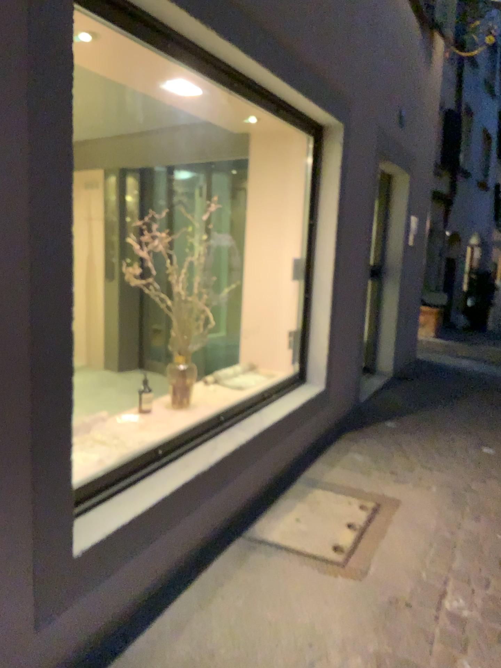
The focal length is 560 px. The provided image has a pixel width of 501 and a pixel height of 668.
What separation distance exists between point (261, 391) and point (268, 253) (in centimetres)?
103

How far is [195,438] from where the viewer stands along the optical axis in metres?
2.57

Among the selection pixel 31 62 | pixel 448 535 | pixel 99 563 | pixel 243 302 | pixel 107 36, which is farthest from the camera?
pixel 243 302

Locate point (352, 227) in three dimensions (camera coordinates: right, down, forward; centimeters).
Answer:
(73, -70, 397)

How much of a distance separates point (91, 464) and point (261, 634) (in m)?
0.83

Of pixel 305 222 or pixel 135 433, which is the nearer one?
pixel 135 433

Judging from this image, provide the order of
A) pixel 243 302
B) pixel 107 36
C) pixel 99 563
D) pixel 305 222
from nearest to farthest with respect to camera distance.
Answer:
pixel 99 563 → pixel 107 36 → pixel 305 222 → pixel 243 302

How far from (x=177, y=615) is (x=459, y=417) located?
3225 millimetres

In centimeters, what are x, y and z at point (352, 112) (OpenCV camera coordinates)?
(69, -143, 375)

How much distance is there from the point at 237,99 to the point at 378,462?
2237mm

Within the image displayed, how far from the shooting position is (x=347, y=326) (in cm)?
414

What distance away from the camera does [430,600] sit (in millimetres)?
2117

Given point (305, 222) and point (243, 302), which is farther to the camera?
point (243, 302)

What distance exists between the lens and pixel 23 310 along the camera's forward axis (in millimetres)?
1384

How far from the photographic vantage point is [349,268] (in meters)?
4.02

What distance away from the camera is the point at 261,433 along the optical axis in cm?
296

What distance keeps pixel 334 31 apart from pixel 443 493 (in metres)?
2.74

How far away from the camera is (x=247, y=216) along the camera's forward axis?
383cm

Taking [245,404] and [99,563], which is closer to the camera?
[99,563]

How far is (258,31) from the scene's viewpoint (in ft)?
8.05

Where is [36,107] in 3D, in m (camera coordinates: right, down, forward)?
(-0.52, -0.54, 1.38)

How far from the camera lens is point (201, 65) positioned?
7.72ft

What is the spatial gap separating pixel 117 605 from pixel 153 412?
1008mm
